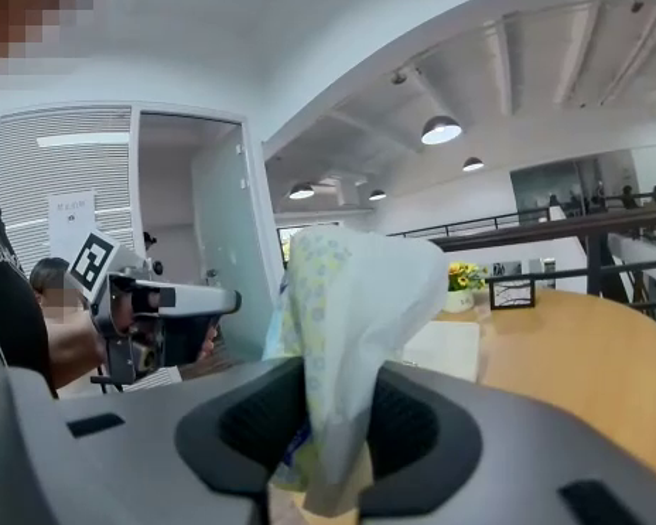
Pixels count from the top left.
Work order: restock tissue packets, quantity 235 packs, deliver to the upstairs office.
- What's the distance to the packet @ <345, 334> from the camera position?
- 0.1m
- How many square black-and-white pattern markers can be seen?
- There is one square marker in view.
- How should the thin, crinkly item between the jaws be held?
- Gently, so it doesn't tear
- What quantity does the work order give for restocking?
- 235 packs
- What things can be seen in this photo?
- There is a soft white and patterned item in the gripper, a wooden table, a pot of yellow flowers, a black frame, hanging lamps, a glass door and a person holding a device.
